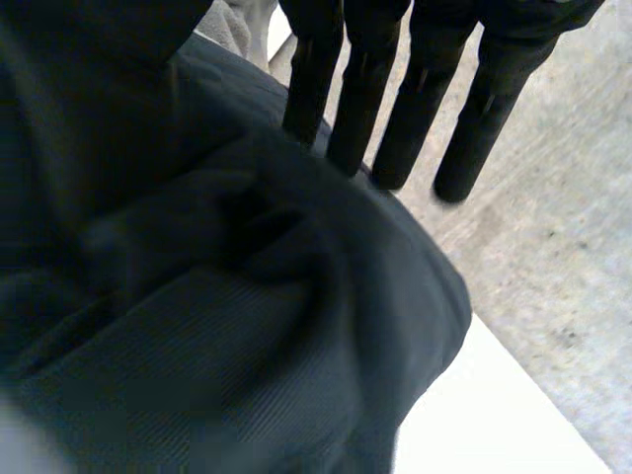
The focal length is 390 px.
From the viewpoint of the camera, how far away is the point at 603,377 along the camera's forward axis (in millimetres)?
475

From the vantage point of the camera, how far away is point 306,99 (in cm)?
13.5

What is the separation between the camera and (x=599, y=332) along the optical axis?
48.4cm

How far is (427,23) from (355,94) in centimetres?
3.3

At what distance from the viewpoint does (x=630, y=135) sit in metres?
0.500

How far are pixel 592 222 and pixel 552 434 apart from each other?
27.9 centimetres

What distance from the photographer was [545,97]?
1.844ft

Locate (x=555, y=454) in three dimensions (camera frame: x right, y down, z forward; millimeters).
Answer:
(213, 194, 338)

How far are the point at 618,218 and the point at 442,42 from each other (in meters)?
0.521

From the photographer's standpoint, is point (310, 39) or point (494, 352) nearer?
point (310, 39)

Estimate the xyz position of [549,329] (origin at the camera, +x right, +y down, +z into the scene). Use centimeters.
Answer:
(31.6, 12.7, 51.4)

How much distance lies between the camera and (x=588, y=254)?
1.654ft

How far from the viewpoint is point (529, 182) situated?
0.557m

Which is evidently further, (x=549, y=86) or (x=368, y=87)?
(x=549, y=86)

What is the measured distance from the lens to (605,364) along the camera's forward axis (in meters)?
0.476

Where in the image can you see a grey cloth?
(242, 22)

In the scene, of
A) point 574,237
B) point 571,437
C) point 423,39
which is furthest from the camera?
point 574,237

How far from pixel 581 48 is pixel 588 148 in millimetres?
149
